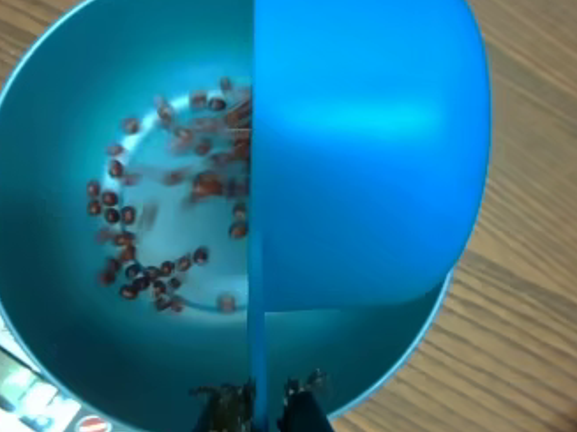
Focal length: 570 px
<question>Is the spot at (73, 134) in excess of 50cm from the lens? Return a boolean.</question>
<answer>false</answer>
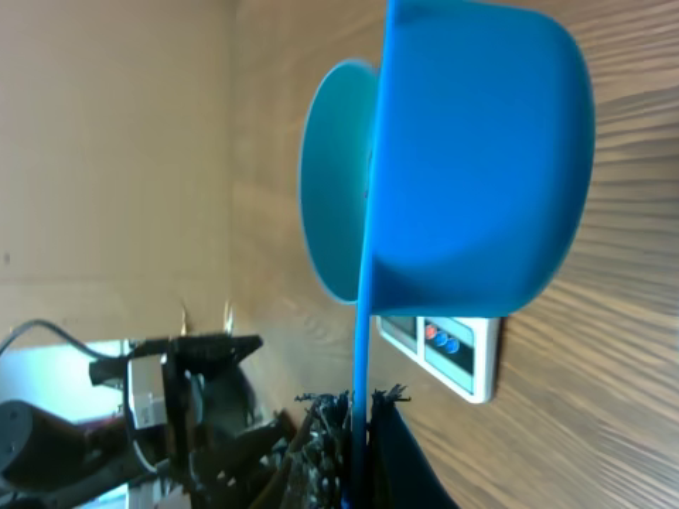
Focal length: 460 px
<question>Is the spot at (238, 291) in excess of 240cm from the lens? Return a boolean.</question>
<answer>false</answer>
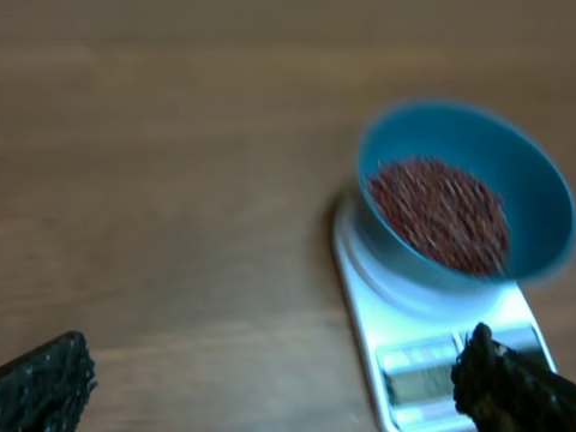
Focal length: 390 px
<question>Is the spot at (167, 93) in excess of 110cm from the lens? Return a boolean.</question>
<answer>false</answer>
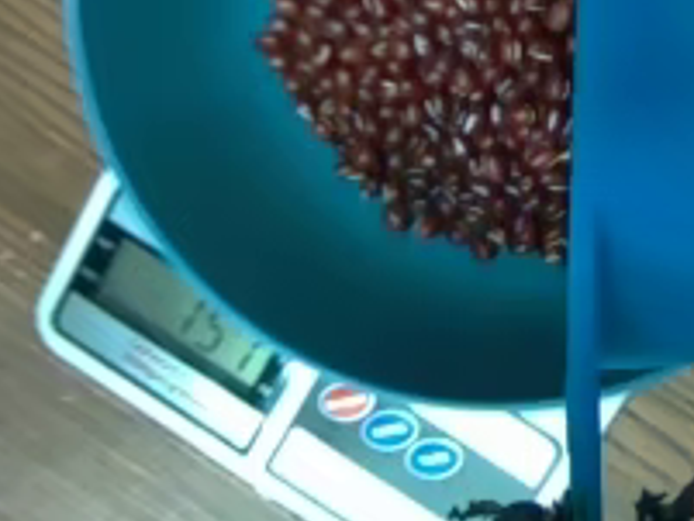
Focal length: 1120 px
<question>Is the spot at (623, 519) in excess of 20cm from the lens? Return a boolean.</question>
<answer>true</answer>
